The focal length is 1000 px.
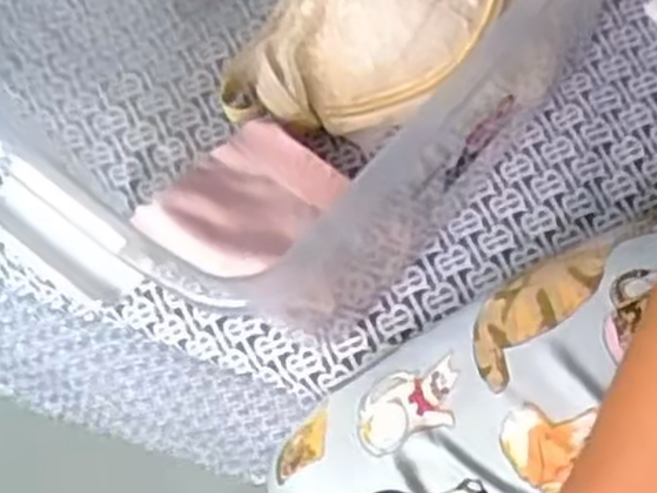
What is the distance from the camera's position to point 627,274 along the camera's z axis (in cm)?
46.7

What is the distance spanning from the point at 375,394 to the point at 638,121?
0.829 feet

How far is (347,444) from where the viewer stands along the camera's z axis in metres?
0.503

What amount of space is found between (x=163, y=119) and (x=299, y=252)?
5.64 inches

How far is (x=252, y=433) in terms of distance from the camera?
0.774 meters

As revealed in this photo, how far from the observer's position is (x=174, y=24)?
685 mm

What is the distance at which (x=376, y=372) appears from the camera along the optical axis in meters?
0.520

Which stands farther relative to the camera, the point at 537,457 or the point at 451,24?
the point at 451,24

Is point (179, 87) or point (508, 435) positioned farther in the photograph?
point (179, 87)

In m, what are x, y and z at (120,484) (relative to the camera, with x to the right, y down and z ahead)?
(-0.200, 0.236, 1.044)

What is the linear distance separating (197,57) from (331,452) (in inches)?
11.55

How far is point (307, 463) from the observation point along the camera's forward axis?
0.514 metres

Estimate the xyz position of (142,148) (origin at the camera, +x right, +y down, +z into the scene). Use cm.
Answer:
(-11.3, -6.2, 66.6)

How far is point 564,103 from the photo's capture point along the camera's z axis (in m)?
0.620

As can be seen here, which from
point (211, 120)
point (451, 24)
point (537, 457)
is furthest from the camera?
point (211, 120)

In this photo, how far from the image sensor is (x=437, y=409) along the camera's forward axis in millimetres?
486

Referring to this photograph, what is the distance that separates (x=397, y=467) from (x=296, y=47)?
262mm

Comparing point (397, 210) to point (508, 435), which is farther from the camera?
point (397, 210)

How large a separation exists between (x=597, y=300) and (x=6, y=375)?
0.567 metres

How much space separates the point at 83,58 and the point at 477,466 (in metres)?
0.388

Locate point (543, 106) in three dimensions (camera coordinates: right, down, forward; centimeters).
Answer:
(13.5, -8.9, 61.9)

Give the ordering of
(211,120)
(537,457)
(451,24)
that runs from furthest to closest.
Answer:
1. (211,120)
2. (451,24)
3. (537,457)

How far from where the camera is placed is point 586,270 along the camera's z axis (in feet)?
1.590
